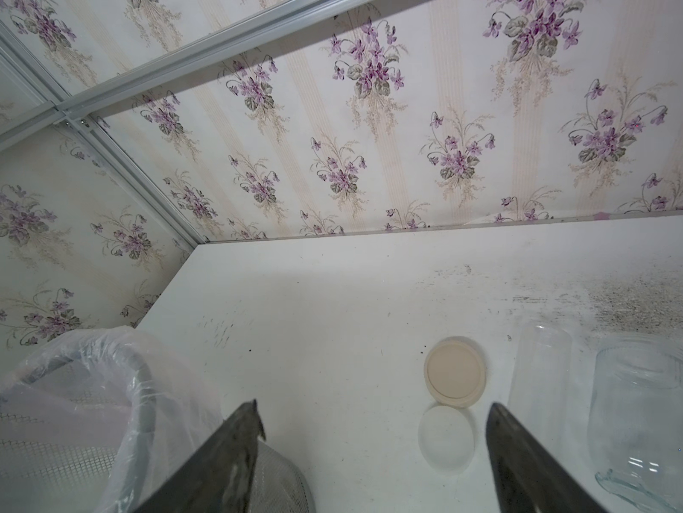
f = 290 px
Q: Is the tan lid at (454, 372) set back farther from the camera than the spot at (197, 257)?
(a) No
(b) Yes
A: (a) No
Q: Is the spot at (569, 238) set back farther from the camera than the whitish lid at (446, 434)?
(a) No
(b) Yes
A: (b) Yes
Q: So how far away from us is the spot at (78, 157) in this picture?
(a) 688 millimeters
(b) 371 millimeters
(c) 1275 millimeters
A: (a) 688 millimeters
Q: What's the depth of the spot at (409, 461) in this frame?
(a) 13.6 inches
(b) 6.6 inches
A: (a) 13.6 inches
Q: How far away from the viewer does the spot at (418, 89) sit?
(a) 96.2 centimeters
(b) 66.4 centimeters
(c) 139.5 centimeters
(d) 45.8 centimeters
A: (d) 45.8 centimeters
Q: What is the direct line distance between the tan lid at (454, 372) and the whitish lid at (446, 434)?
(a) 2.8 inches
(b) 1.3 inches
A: (a) 2.8 inches
